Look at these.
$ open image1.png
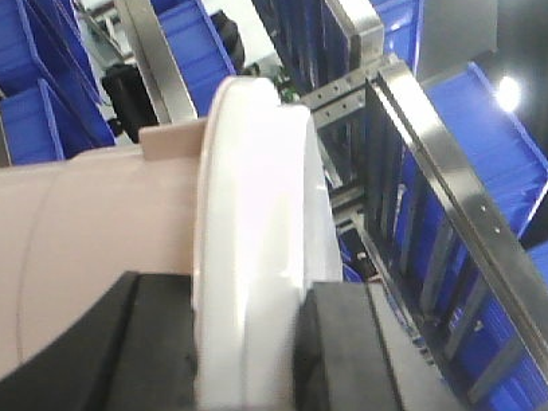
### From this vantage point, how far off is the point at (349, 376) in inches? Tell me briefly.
The point at (349, 376) sits about 3.5 inches away.

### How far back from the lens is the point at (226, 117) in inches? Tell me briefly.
Estimated at 5.5 inches.

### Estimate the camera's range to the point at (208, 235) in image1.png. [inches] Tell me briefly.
The point at (208, 235) in image1.png sits about 4.3 inches away.

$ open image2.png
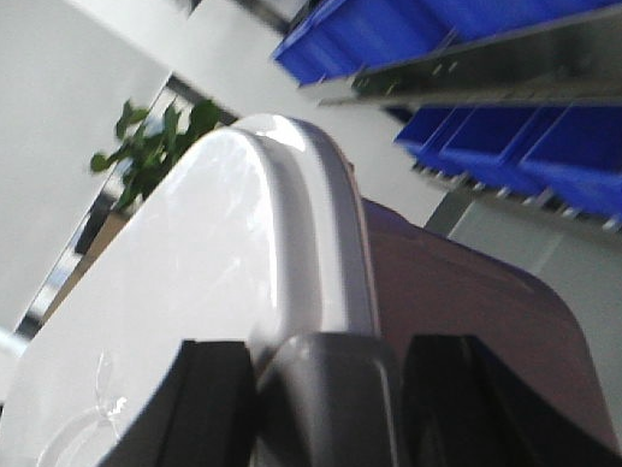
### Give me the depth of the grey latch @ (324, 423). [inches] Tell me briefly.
It's roughly 4.1 inches from the lens.

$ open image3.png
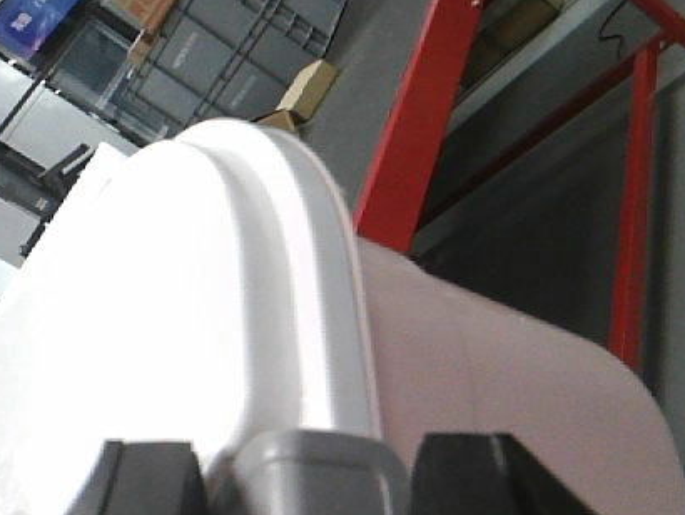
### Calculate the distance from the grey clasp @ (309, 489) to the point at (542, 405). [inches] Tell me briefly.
approx 4.0 inches

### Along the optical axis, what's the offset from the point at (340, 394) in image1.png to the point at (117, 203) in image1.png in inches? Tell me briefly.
Looks like 3.2 inches.

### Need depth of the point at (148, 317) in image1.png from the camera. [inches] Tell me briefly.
Its depth is about 3.9 inches.

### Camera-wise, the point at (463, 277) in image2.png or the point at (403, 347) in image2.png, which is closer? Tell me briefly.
Pretty sure it's the point at (403, 347) in image2.png.

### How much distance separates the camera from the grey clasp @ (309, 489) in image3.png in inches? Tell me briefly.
4.0 inches or so.

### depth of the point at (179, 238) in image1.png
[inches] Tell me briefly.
Maybe 6.1 inches.

